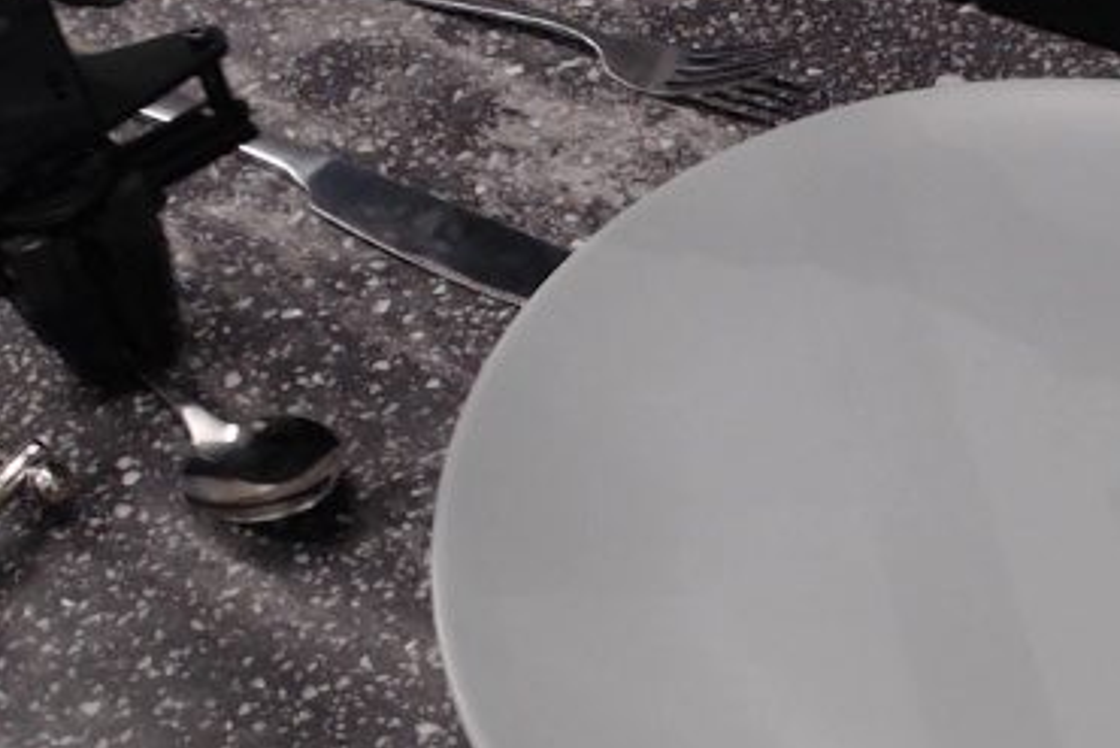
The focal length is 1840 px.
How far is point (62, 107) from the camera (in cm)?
40.0
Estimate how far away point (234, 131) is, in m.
0.444
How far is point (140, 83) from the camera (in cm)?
42.0
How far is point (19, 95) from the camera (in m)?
0.392
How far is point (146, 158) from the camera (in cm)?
43.1
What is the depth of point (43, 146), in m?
0.402
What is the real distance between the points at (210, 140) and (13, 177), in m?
0.052
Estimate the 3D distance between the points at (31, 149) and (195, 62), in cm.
4.3
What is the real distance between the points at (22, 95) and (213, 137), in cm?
5.5
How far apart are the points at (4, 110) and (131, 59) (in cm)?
4.2
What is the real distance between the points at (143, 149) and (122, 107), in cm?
1.9
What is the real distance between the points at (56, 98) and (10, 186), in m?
0.022
